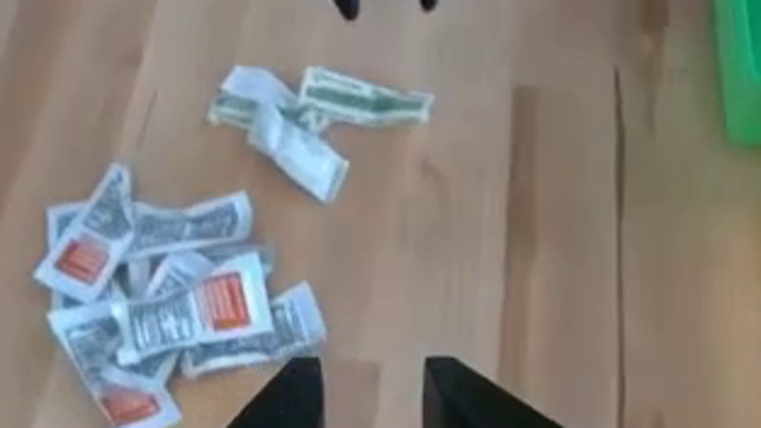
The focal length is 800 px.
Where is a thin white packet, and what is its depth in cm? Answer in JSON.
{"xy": [300, 331], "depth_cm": 31.0}
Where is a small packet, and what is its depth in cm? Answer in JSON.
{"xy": [88, 249], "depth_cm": 33.6}
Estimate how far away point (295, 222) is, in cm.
33.7
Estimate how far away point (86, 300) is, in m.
0.326
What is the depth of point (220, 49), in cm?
38.2
